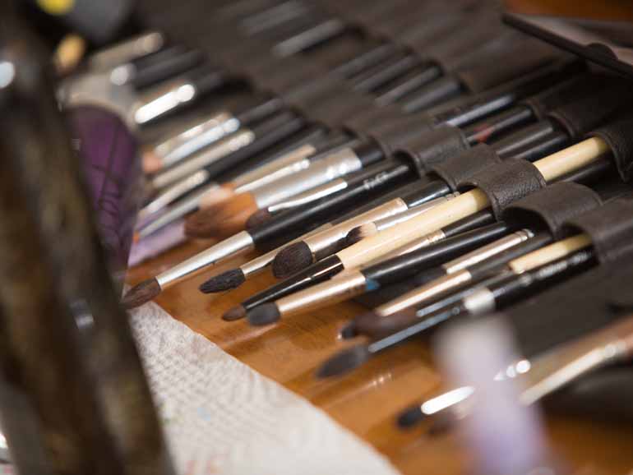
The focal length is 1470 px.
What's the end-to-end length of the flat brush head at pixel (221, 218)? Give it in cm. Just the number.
2.7
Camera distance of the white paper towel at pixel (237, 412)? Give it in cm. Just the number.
44.9
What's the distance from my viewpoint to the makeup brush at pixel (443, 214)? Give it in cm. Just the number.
48.5
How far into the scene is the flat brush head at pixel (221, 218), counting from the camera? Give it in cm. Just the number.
52.0
